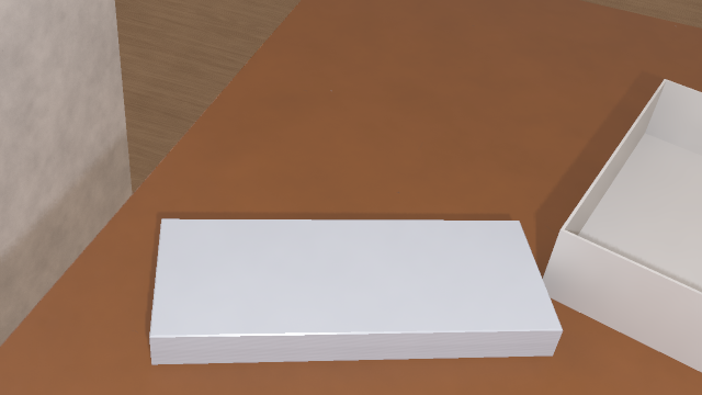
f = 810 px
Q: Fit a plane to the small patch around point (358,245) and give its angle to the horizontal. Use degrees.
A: 0
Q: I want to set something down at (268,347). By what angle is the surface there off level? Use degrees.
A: 90
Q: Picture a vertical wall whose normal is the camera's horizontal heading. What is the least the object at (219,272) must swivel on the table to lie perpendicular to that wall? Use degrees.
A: 79
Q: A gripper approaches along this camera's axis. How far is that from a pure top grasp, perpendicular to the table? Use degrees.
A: 50
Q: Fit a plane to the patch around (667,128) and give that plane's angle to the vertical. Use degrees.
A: 0
